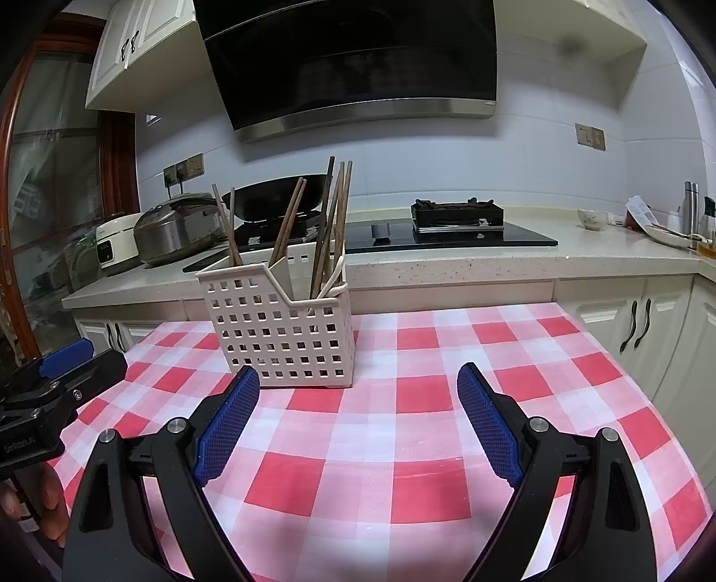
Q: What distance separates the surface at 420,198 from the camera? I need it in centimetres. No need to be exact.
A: 92 centimetres.
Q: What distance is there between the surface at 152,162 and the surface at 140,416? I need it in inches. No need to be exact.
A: 52 inches.
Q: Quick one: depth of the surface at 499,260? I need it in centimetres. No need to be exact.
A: 38 centimetres.
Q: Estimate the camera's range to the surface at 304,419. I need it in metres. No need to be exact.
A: 0.25 metres.
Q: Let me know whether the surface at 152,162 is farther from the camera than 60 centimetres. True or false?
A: True.
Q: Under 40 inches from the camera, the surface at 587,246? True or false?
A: True.
